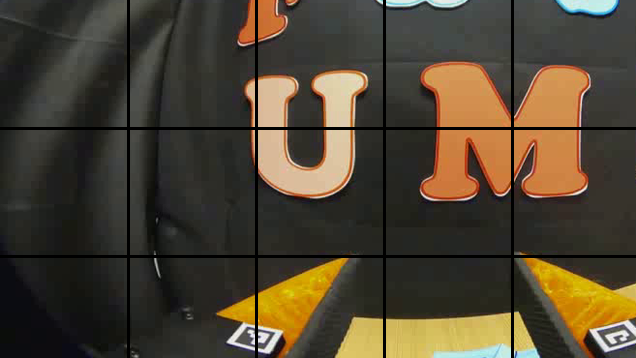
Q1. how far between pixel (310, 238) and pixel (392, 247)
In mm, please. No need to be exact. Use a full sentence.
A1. The actual distance between pixel (310, 238) and pixel (392, 247) is close to 197 mm.

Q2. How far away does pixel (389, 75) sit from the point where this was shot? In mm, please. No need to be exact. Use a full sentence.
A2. Measured from the camera, pixel (389, 75) is 602 mm away.

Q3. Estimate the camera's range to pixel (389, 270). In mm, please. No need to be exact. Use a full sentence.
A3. Relative to the camera, pixel (389, 270) sits at a depth of 703 mm.

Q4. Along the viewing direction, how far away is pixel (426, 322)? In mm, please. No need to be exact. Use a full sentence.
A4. The depth at pixel (426, 322) is 694 mm.

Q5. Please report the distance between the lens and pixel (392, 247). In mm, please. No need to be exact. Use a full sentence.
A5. The depth at pixel (392, 247) is 684 mm.

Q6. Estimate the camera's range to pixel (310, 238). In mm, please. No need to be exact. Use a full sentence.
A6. Pixel (310, 238) has a depth from the camera of 748 mm.

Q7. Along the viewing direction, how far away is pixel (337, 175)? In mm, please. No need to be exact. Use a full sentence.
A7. The range from the camera to pixel (337, 175) is 685 mm.

